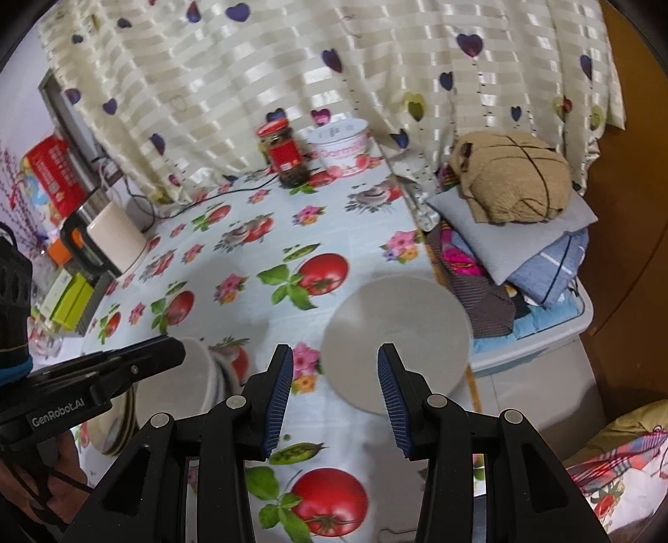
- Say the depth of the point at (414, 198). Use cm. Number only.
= 62.4
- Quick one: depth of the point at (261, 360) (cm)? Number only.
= 26.7
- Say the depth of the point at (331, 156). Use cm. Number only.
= 43.8
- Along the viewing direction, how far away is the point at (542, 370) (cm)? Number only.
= 67.6
